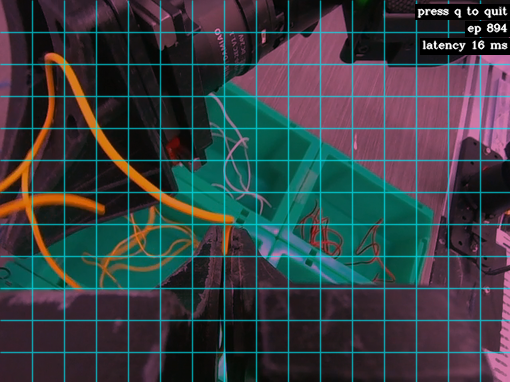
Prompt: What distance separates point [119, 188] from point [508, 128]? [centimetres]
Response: 67.3

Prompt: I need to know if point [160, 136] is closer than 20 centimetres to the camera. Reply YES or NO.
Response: YES

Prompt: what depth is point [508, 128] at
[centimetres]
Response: 60.4

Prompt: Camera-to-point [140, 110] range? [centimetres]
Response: 11.9

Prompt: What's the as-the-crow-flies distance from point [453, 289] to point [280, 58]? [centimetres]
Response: 38.4

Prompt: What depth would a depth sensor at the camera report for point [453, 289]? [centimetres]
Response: 44.6

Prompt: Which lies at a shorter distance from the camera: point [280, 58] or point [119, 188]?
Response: point [119, 188]

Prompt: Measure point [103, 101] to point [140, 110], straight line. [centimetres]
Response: 1.3

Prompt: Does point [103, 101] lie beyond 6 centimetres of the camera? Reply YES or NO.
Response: YES

